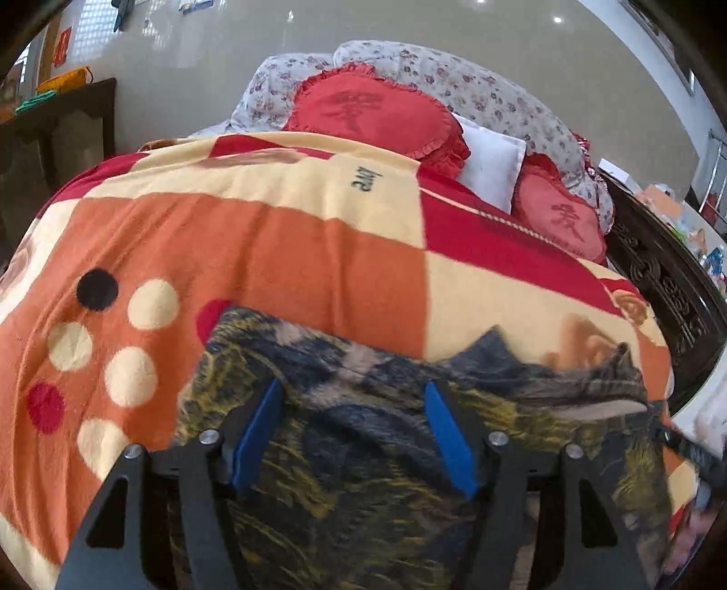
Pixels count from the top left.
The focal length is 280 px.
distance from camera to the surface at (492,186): 0.561 metres
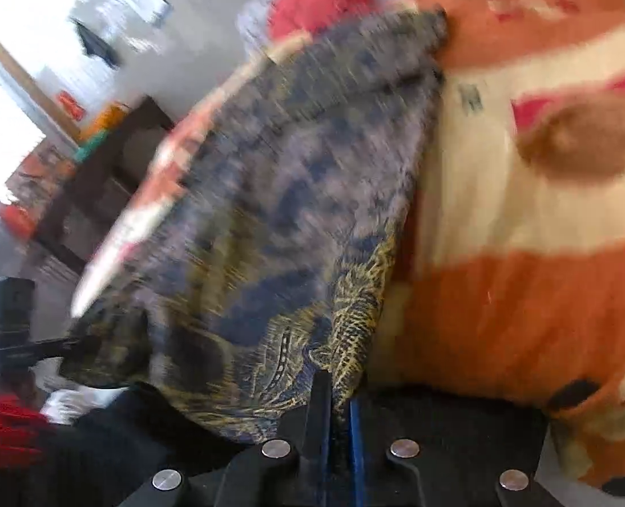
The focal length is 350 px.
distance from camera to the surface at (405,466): 0.067 metres
